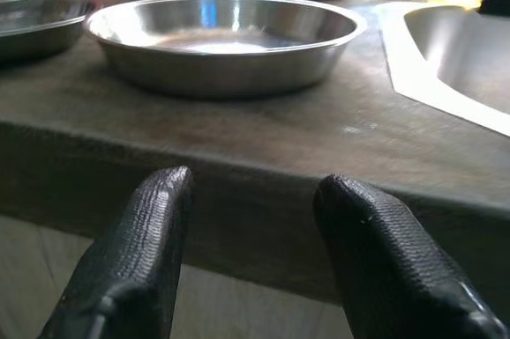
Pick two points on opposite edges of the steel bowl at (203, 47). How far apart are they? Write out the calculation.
True size ≈ 13.8 cm
Edges: (103, 49), (345, 46)
Size in the image = √((345 - 103)² + (49 - 46)²) = 242 px
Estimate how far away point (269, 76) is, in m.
0.199
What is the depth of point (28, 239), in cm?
28.7
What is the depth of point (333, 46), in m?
0.199
